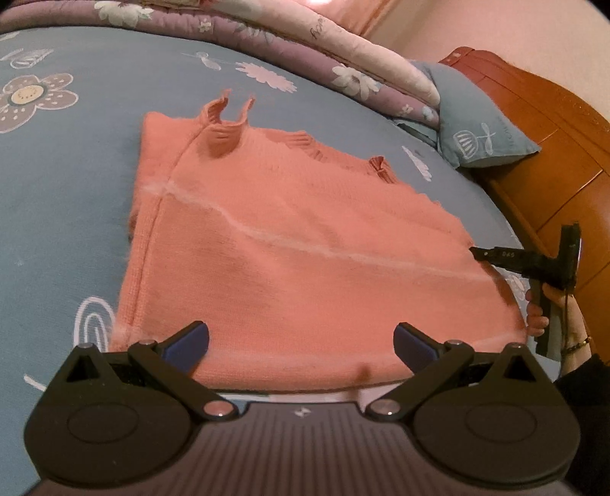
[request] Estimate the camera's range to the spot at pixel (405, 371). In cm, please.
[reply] I'd estimate 19.5 cm.
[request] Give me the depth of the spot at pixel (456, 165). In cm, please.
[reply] I'd say 82.3 cm.
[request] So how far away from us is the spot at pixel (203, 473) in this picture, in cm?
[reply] Its depth is about 3.9 cm.
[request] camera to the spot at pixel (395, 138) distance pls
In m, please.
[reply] Maybe 0.661 m.
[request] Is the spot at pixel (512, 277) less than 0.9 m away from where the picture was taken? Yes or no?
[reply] Yes
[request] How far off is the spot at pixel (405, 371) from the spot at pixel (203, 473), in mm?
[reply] Straight line: 189 mm.
